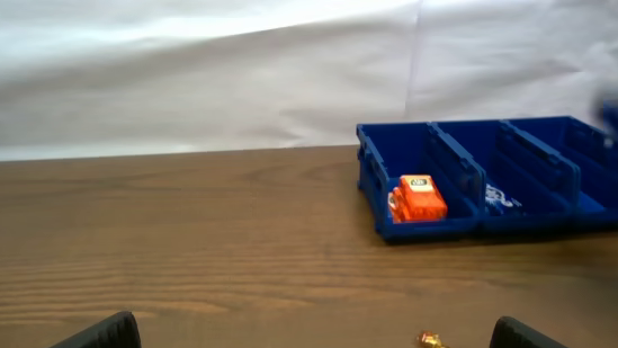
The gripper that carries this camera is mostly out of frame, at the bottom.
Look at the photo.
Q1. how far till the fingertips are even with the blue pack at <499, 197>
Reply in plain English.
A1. The forward offset of the blue pack at <499, 197> from the gripper's fingertips along the gripper's pointing direction is 33.0 cm.

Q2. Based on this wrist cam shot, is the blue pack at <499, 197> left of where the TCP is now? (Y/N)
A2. N

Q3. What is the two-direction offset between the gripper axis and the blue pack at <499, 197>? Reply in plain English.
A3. The alignment correction needed for the blue pack at <499, 197> in the gripper frame is 20.5 cm right and 11.1 cm down.

